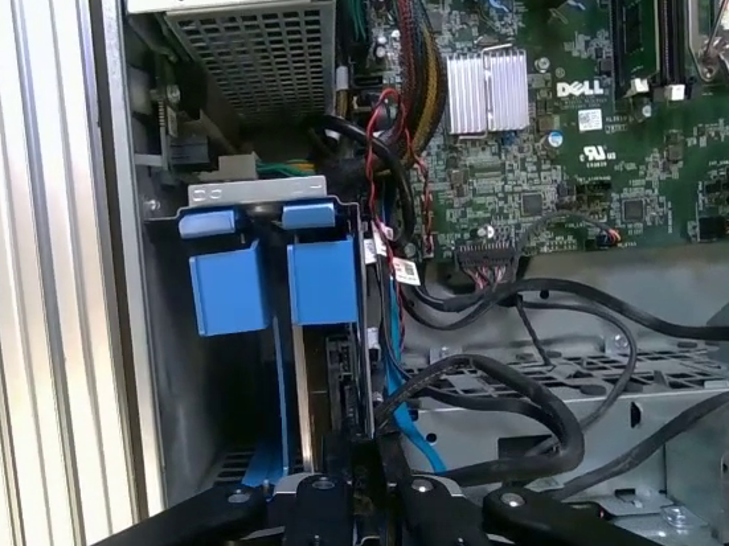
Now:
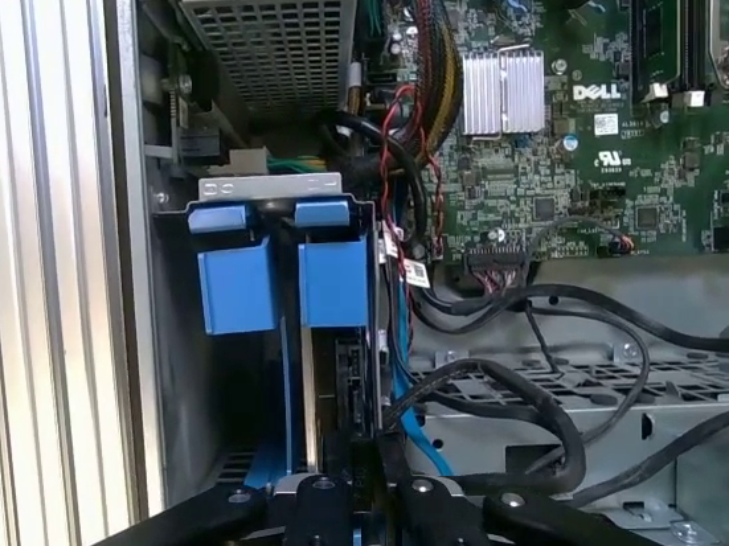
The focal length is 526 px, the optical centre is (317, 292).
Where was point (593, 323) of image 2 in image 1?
[583, 315]
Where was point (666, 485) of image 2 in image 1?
[655, 472]
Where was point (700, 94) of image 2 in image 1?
[681, 88]
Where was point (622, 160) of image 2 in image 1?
[607, 155]
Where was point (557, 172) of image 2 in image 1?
[544, 168]
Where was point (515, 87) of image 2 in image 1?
[499, 86]
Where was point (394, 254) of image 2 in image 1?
[384, 253]
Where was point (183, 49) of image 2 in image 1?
[170, 60]
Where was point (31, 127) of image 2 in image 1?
[25, 139]
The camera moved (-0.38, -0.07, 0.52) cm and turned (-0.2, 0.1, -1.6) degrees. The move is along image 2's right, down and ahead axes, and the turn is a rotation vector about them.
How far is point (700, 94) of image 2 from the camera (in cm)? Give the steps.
Same point in image 1: (681, 88)
Lens distortion: small
Without the rotation = (681, 88) rotated by (0.2, -0.1, 1.6) degrees = (686, 96)
Parallax in x = 686 - 700 = -14 px
Pixels from centre = 686 - 317 = 369 px
Depth = (focal length * move right - pixels from centre * move ahead) / parallax = (526 * (-0.38) - 369 * 0.52) / (-14) = (-199.88 - 191.88) / (-14) = -391.76 / (-14) = 28.0 cm
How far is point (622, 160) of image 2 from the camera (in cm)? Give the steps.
Same point in image 1: (607, 155)
Lens distortion: small
Without the rotation = (607, 155) rotated by (0.2, -0.1, 1.6) degrees = (610, 161)
Parallax in x = 610 - 622 = -12 px
Pixels from centre = 610 - 317 = 293 px
Depth = (focal length * move right - pixels from centre * move ahead) / parallax = (526 * (-0.38) - 293 * 0.52) / (-12) = (-199.88 - 152.36) / (-12) = -352.24 / (-12) = 29.4 cm
